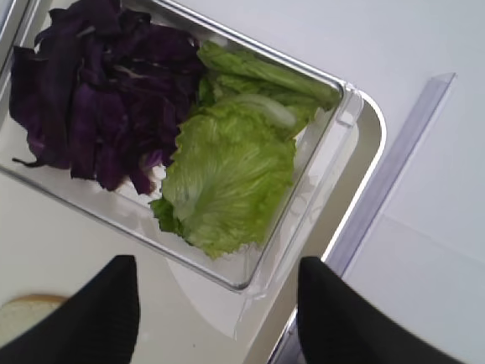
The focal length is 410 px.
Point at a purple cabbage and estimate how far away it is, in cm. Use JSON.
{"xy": [103, 95], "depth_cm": 24.5}
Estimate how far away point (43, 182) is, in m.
0.302
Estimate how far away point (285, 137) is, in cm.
24.7
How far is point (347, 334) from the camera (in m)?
0.080
